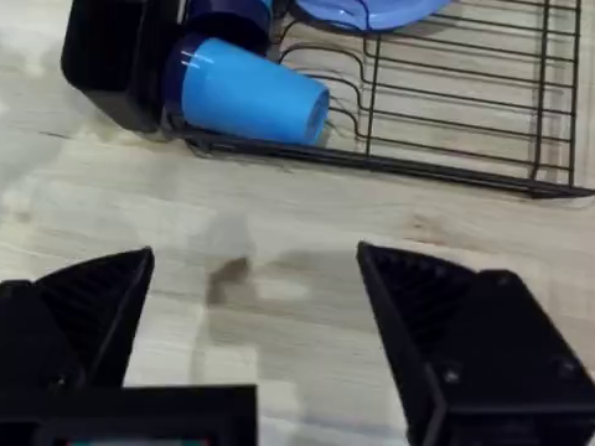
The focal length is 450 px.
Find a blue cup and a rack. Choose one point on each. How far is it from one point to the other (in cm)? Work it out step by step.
Blue cup: at (239, 97), depth ≈ 34.7 cm
Rack: at (474, 93), depth ≈ 45.1 cm
Offset in the image plane ≈ 23.3 cm
Depth offset = 45.1 - 34.7 = 10.4 cm
Distance = √(offset in the image plane² + depth offset²) = √(23.3² + 10.4²) = 25.5 cm
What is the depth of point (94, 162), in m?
0.444
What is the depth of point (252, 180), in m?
0.440
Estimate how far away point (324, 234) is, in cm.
43.2
